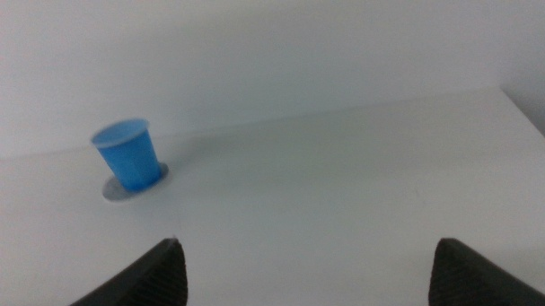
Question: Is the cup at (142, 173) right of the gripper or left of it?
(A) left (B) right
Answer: A

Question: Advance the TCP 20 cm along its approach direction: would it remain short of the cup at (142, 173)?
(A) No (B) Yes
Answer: B

